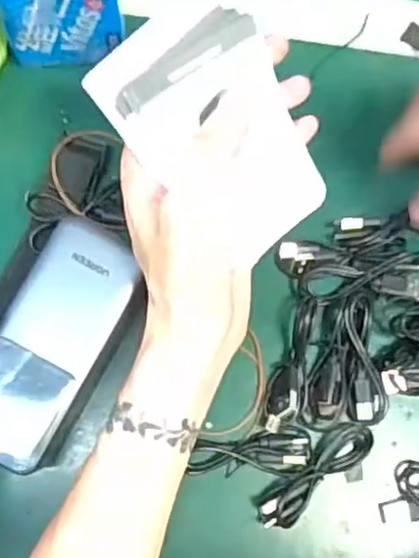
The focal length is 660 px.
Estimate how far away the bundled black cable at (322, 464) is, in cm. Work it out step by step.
Opposite edges: (260, 523), (368, 426)
True size ≈ 8.2 cm
Size in the image = √((368 − 260)² + (523 − 426)²) = 145 px
Depth = focal length × true size / size in the image = 660 × 8.2 / 145 = 37.3 cm
